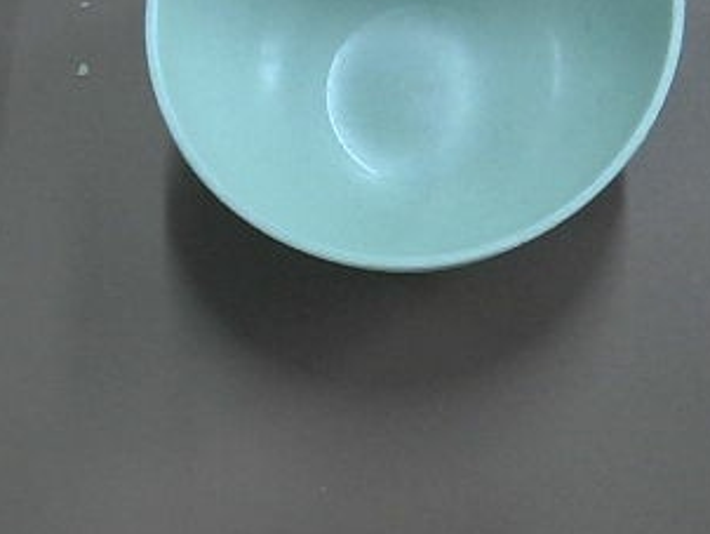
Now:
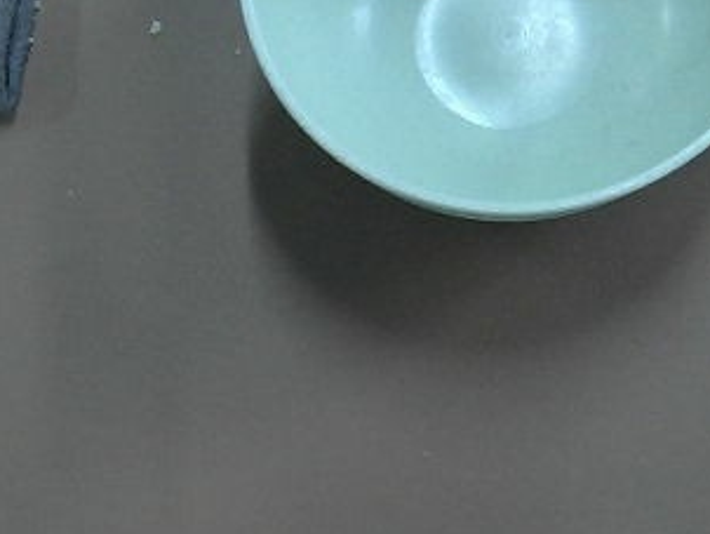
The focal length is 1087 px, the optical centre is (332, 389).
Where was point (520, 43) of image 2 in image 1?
[424, 102]
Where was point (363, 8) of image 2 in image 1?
[272, 65]
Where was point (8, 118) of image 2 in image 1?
out of view
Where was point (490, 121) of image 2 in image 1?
[393, 175]
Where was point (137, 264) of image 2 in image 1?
[55, 296]
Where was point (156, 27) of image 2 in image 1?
[83, 69]
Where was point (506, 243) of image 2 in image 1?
[405, 289]
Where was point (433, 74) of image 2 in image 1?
[339, 130]
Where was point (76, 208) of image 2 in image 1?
[0, 240]
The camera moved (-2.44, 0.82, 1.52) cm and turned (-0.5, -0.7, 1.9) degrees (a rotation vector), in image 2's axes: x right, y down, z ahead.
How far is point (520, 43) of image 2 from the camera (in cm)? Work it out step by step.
Same point in image 1: (424, 102)
Lens distortion: small
Without the rotation = (424, 102) rotated by (0.5, 0.7, -1.9) degrees = (428, 88)
Parallax in x = 428 - 520 = -92 px
Pixels from centre = 428 - 332 = 96 px
Depth = (focal length * move right - pixels from centre * move ahead) / parallax = (1087 * (-2.44) - 96 * 1.52) / (-92) = (-2652.28 - 145.92) / (-92) = -2798.2 / (-92) = 30.4 cm
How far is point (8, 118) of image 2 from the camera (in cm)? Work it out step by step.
Same point in image 1: out of view, so can't triangulate
Estimated depth ≈ 32.9 cm
